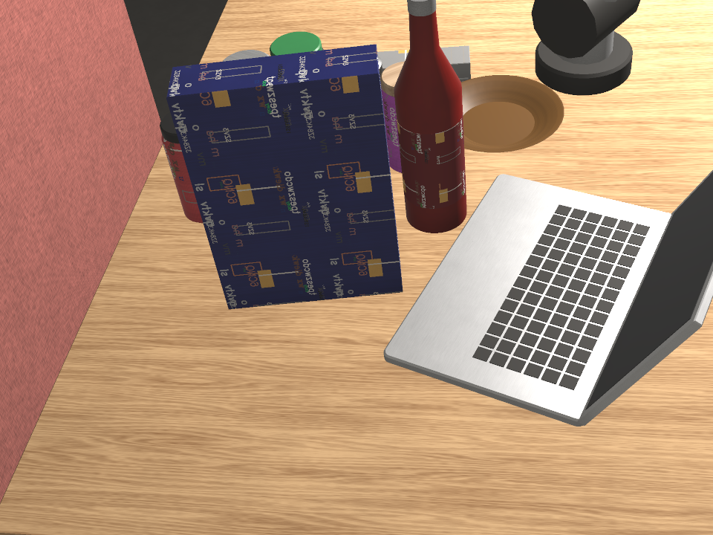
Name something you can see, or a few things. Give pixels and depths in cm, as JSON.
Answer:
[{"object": "box", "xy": [291, 174], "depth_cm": 99.0}, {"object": "laptop", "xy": [561, 297], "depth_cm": 106.7}]

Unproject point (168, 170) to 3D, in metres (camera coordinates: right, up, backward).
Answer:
(-0.259, 0.134, -1.333)

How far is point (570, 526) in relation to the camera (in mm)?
880

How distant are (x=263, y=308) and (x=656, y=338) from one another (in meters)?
0.46

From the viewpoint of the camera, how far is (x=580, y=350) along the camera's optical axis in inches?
39.72

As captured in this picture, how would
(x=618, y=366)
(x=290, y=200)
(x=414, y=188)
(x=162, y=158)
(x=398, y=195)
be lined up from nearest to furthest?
(x=618, y=366)
(x=290, y=200)
(x=414, y=188)
(x=398, y=195)
(x=162, y=158)

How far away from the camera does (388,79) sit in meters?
1.19

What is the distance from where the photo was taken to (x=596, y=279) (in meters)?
1.08

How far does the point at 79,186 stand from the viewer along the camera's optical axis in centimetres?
158.4

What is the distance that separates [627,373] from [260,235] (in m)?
0.41

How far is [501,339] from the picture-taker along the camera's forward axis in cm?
103.1

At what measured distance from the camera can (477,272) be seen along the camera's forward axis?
3.639ft

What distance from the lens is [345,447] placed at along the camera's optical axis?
3.181 ft

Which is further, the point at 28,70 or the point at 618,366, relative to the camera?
the point at 28,70

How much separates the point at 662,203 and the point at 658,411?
31.6 cm

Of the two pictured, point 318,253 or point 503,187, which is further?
point 503,187

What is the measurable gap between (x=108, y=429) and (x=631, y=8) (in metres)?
0.88

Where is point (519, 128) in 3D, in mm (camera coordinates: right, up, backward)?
(221, 189, -1308)
